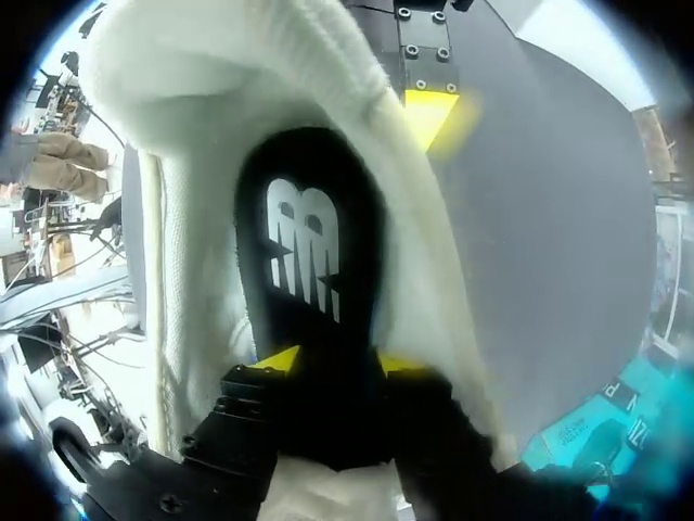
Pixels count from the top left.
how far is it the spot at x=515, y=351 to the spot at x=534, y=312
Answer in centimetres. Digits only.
3.0
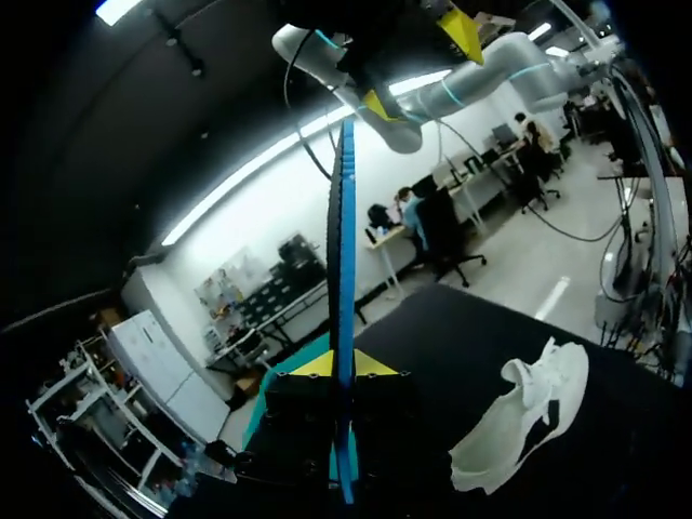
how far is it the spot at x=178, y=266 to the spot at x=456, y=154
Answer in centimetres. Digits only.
493.5
